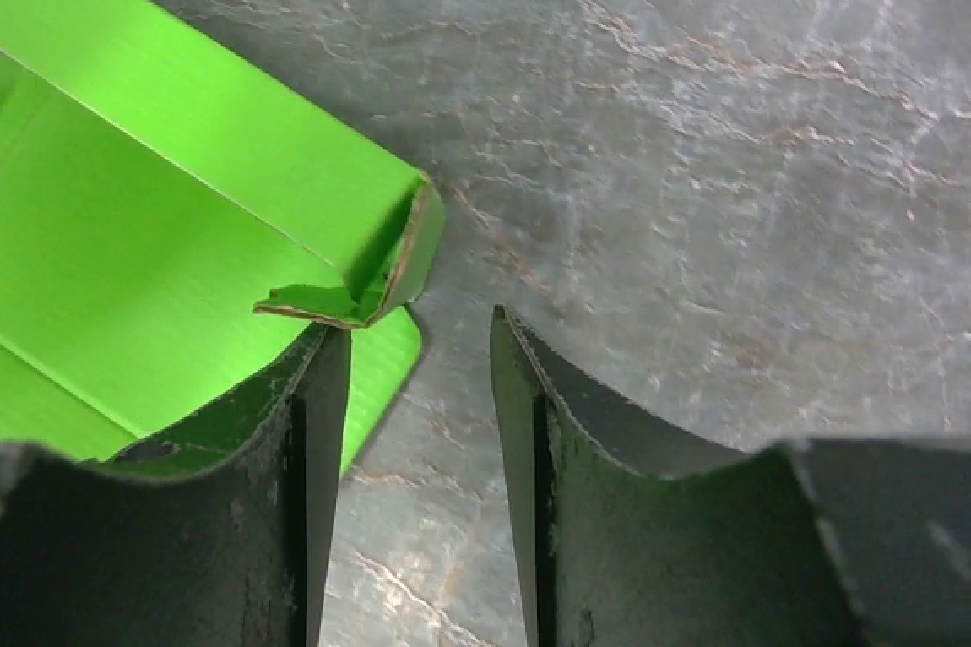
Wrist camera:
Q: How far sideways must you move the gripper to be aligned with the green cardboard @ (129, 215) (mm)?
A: From here, 87 mm left.
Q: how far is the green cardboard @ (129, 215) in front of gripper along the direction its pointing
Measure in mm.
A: Looks like 53 mm.
